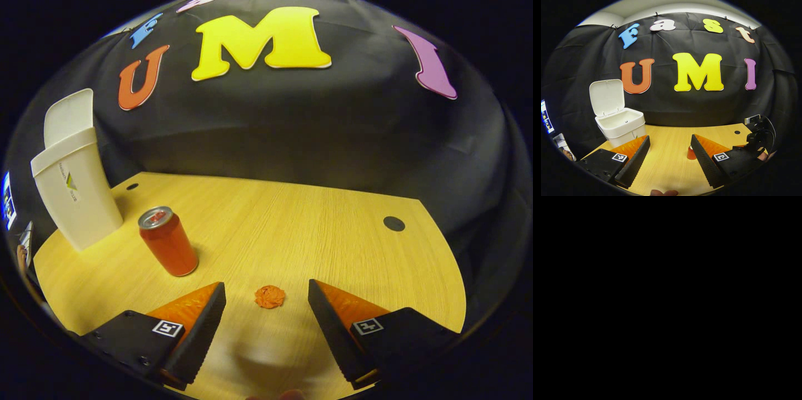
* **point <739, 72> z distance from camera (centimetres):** 45.1
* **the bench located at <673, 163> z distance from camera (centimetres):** 31.3
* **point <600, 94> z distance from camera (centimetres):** 30.6
